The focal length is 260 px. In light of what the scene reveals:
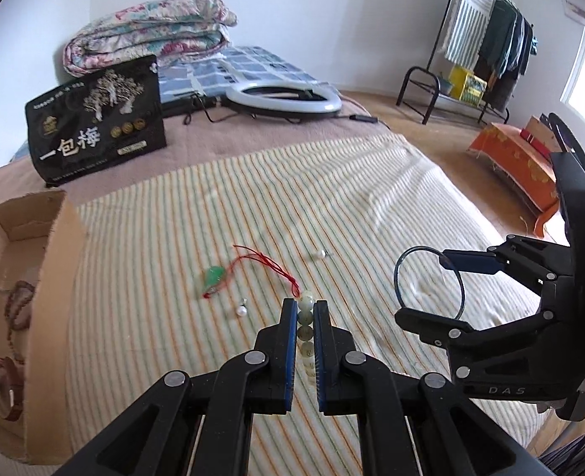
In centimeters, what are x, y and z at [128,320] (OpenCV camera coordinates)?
(-14.2, 7.0, 18.2)

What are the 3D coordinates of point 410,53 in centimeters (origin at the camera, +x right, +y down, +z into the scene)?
(95.9, -153.6, 157.3)

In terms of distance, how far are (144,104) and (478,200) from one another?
132.4cm

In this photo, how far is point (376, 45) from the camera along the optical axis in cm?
146.7

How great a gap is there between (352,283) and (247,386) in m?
0.185

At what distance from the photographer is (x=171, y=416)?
0.168 ft

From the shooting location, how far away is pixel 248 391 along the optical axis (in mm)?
67

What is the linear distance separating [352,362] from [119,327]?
20.0 cm

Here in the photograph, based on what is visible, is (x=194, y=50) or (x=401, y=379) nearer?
(x=401, y=379)

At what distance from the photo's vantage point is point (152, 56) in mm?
265

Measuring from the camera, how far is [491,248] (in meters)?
0.164

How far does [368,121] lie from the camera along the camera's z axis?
0.516m

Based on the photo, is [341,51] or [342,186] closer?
[342,186]

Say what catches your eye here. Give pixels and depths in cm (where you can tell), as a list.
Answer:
- dark bead string (20, 309)
- ring light (283, 97)
- black bag (97, 120): 27.2 cm
- pale bead bracelet (305, 334)
- cardboard box (57, 313)
- folded quilt (147, 32)

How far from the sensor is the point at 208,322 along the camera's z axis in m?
0.196

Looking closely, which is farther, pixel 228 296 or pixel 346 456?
pixel 228 296

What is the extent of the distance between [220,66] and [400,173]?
2.663 ft

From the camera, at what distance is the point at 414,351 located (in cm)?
19.9
